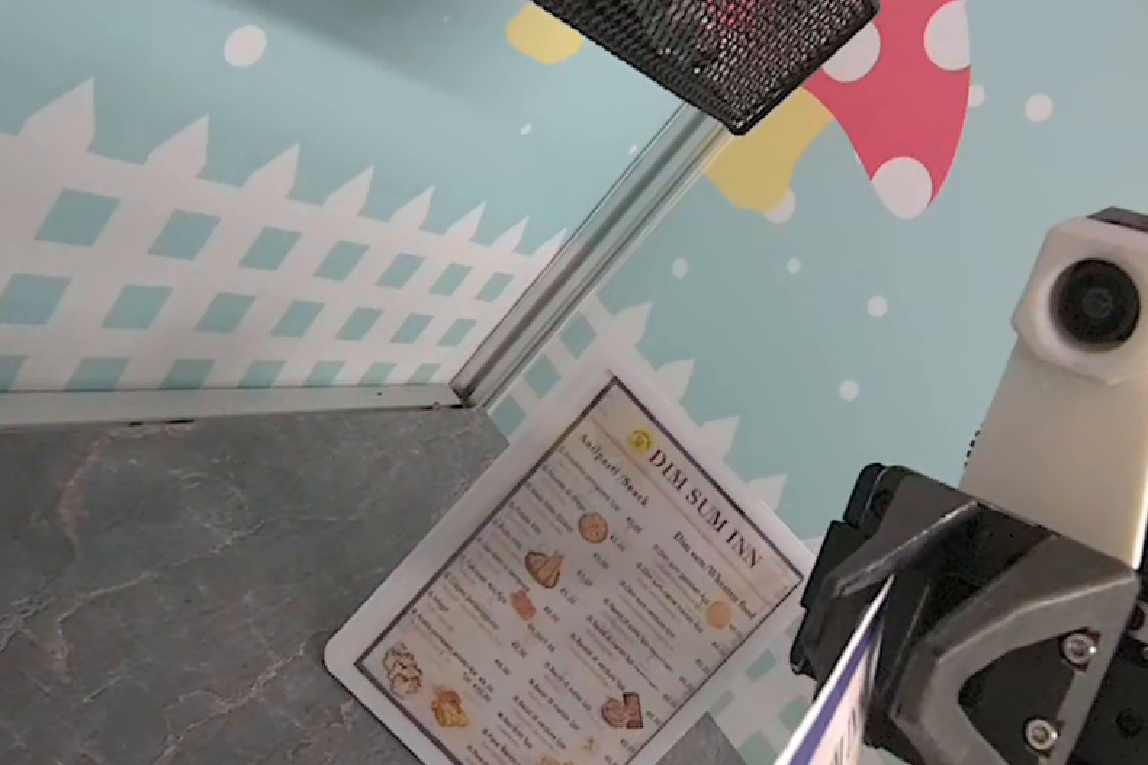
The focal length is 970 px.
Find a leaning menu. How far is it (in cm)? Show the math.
Location: (565, 620)
Edge pixels: (458, 501), (692, 724)
Apparent span = √((692 − 458)² + (724 − 501)²) = 323 px
Actual span ≈ 16.6 cm
Depth = focal length × actual span / apparent span = 970 × 16.6 / 323 = 49.9 cm
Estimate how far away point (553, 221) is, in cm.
78.6
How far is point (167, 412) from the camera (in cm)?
57.7
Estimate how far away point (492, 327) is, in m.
0.86
